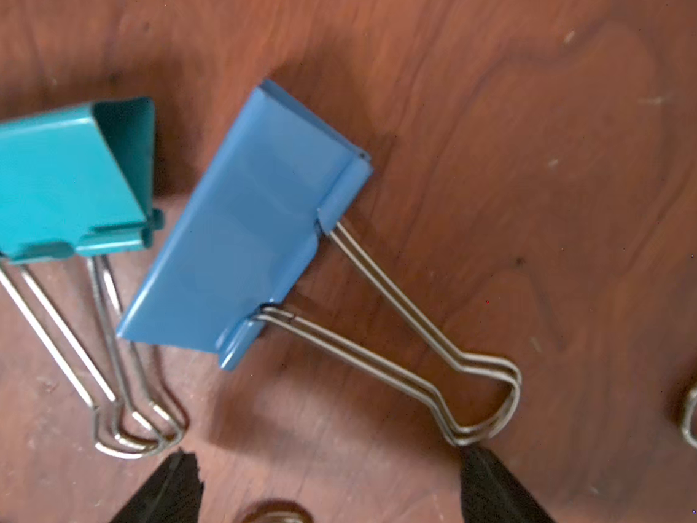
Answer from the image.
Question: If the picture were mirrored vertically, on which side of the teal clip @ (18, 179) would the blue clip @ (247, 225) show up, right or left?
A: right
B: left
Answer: A

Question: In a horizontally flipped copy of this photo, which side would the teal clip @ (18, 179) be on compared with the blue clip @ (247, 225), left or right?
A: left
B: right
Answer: B

